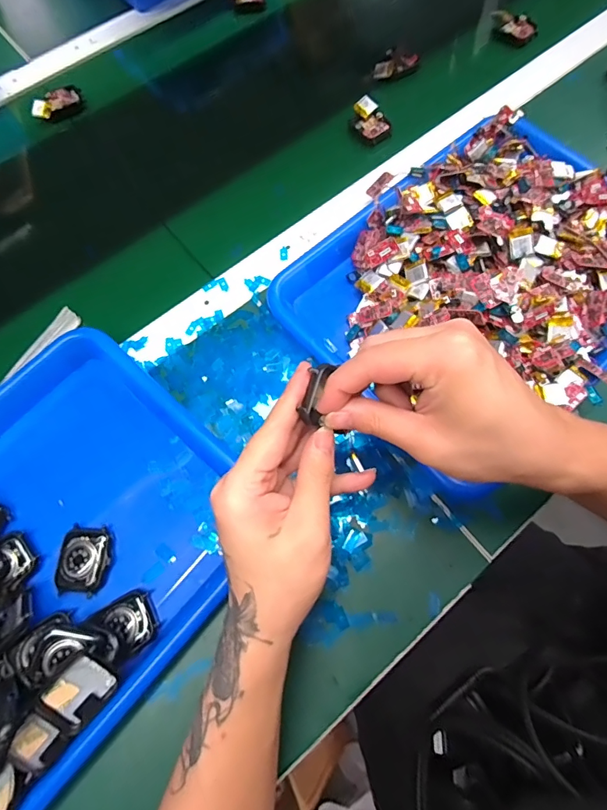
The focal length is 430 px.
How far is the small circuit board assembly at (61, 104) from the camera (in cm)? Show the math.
Endpoints: (31, 115), (83, 98)
True size ≈ 6.7 cm
Size in pixels = sqrt((83 - 31)^2 + (115 - 98)^2) = 55 px
Depth = focal length * true size / size in pixels = 430 * 6.7 / 55 = 52.4 cm
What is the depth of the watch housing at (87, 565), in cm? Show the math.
Endpoints: (88, 528), (88, 595)
True size ≈ 5.1 cm
Size in pixels = 595 - 528 = 67 px
Depth = focal length * true size / size in pixels = 430 * 5.1 / 67 = 32.7 cm
